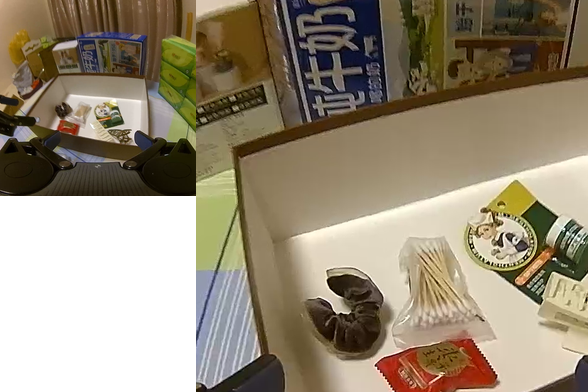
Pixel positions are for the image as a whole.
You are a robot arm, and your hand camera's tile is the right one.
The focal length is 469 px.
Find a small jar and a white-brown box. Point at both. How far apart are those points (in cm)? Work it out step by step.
Small jar: pixel (574, 241), depth ≈ 37.2 cm
White-brown box: pixel (201, 74), depth ≈ 37.8 cm
Offset across the image ≈ 36.6 cm
Depth offset = 37.8 - 37.2 = 0.6 cm
Total distance = √(offset across the image² + depth offset²) = √(36.6² + 0.6²) = 36.6 cm
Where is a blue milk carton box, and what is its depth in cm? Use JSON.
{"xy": [427, 5], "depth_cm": 37.8}
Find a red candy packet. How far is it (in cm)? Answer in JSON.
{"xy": [436, 375], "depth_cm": 30.0}
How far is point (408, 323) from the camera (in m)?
0.333
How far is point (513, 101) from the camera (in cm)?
38.3
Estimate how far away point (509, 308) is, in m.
0.365
